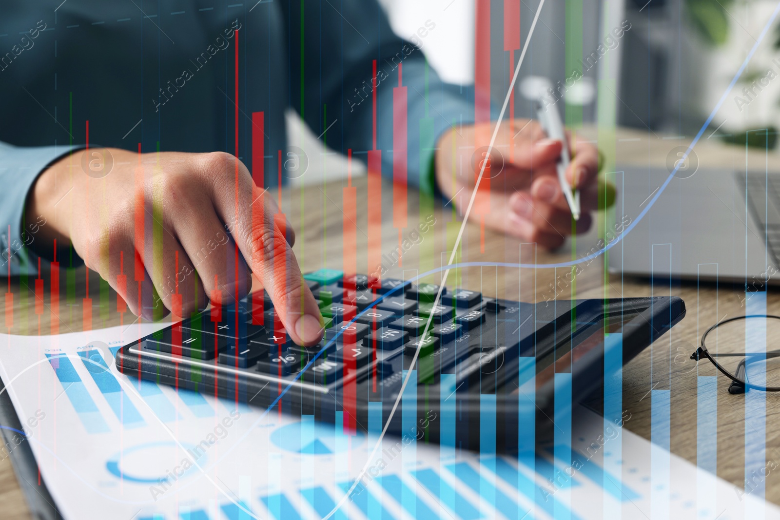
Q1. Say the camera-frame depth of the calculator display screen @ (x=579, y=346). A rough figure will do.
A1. I'd estimate 10 in.

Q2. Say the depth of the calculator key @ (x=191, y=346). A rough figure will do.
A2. I'd estimate 10 in.

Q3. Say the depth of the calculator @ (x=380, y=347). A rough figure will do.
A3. I'd estimate 10 in.

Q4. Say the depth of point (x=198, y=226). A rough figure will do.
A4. I'd estimate 12 in.

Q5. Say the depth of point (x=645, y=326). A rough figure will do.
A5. I'd estimate 10 in.

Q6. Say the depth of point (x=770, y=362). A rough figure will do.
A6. I'd estimate 11 in.

